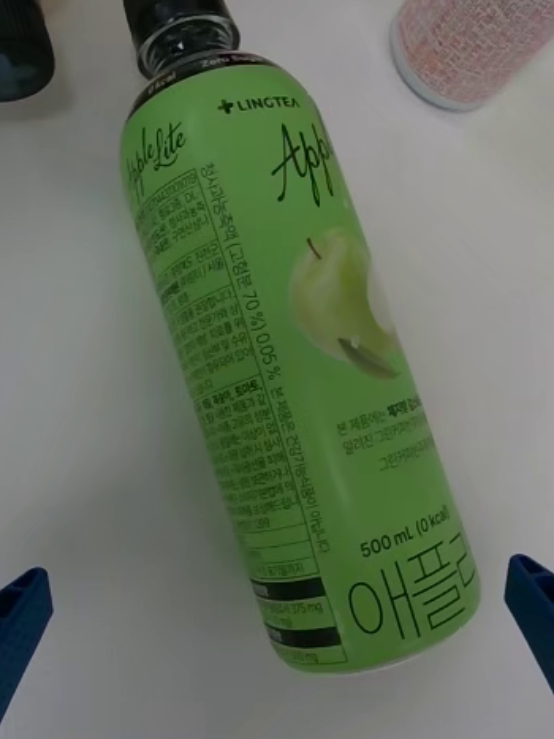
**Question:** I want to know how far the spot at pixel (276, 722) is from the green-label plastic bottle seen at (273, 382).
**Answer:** 12.0 centimeters

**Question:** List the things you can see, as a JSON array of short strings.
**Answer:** ["green Lingtea drink bottle with a black cap", "black object at the top left, partly in view", "pinkish-red patterned cylindrical object at the top right, partly in view", "white surface", "two dark blue gripper tips"]

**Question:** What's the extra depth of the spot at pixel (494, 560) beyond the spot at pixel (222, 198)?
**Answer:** 7.2 centimeters

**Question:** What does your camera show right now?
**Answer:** A green Lingtea drink bottle with an apple on its label lies on a white surface between two dark blue gripper tips, with parts of two other objects at the top edge.

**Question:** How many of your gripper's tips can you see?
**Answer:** Two

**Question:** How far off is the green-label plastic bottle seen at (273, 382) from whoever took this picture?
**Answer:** 15.6 centimeters

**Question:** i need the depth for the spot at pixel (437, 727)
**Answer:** 21.3 centimeters

